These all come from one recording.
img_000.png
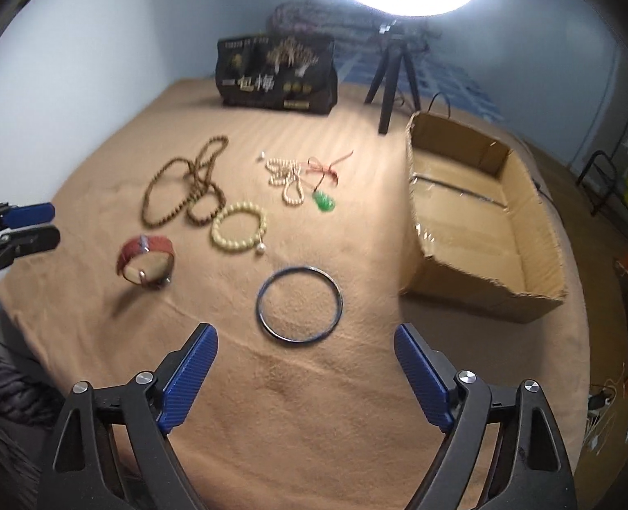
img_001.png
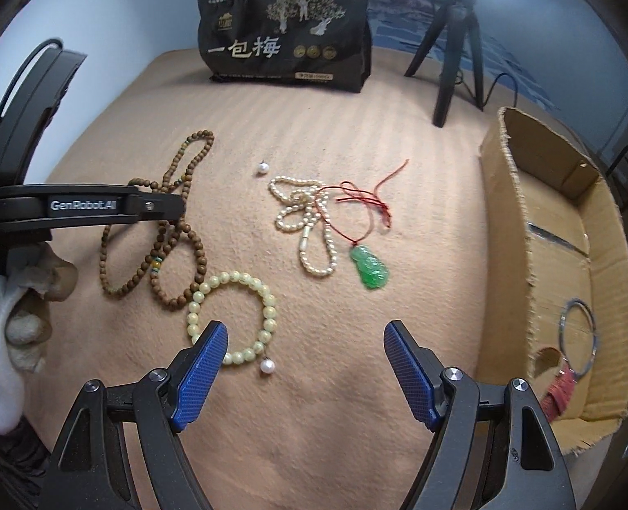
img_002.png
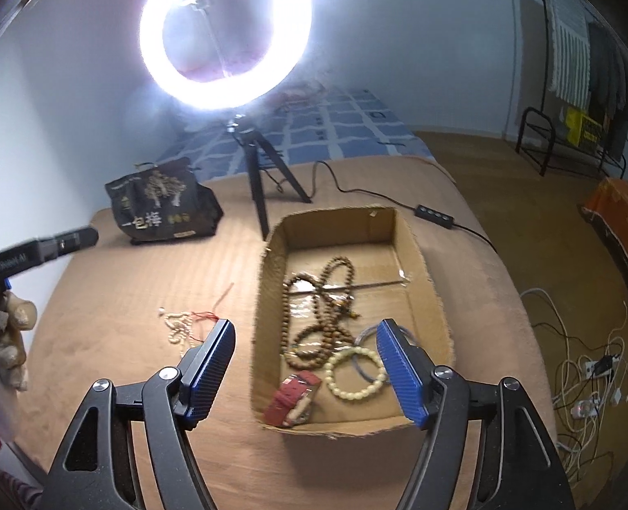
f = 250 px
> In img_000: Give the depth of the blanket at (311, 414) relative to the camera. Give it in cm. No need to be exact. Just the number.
16
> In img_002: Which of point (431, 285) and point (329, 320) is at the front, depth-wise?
point (431, 285)
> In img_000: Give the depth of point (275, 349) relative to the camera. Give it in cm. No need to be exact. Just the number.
19
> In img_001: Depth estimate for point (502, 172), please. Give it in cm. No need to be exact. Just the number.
13
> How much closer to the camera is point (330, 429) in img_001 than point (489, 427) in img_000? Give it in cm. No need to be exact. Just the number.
2
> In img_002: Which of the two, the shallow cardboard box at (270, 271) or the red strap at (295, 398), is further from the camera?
shallow cardboard box
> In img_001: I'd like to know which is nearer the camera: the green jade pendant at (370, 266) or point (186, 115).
green jade pendant at (370, 266)
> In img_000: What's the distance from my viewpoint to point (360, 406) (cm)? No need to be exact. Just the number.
16
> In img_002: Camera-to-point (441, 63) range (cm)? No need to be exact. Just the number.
111
